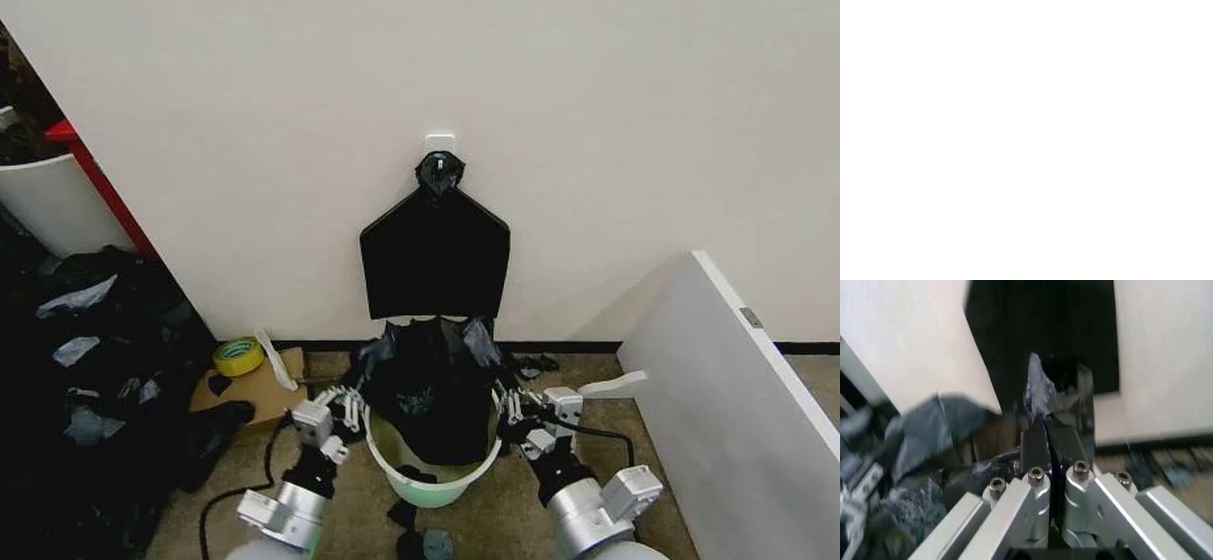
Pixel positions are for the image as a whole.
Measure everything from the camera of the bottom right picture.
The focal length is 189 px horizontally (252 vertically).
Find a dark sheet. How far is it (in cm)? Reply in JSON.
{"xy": [1043, 321], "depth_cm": 39.6}
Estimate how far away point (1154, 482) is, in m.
0.501
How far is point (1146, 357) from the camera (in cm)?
40.7
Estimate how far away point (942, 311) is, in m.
0.466
